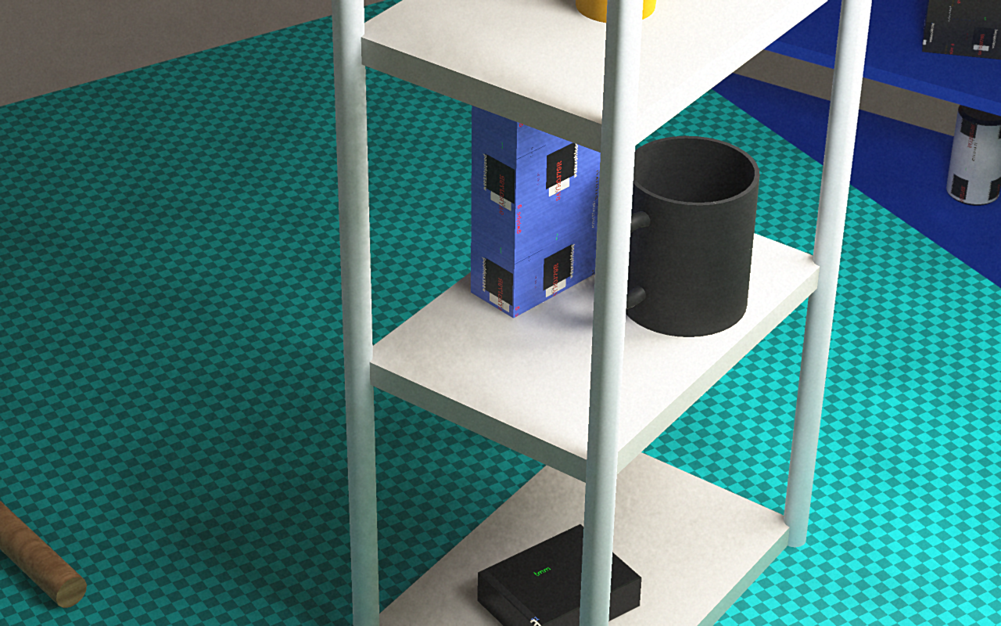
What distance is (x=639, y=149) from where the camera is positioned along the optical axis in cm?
139.8

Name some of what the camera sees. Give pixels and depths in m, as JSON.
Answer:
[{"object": "box", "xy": [550, 584], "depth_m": 1.505}]

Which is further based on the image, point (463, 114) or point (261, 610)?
point (463, 114)

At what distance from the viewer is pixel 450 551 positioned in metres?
1.574

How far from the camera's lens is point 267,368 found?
5.842 feet

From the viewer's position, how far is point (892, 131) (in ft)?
9.520

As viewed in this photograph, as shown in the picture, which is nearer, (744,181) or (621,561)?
(744,181)

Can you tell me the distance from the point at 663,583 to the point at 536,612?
113 mm

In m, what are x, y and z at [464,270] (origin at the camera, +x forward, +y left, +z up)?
(1.900, 0.031, 0.037)

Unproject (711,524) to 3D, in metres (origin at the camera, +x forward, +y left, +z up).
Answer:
(1.602, -0.153, -0.154)

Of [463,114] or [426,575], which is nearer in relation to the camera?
[426,575]

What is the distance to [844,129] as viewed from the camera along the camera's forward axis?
140.8cm

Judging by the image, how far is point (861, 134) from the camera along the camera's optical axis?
289.4 centimetres

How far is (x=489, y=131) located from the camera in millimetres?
1356

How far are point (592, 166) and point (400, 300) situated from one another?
48.6cm

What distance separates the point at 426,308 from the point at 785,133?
154.8cm

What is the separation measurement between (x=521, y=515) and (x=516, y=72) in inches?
19.03

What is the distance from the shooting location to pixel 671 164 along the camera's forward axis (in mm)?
1420
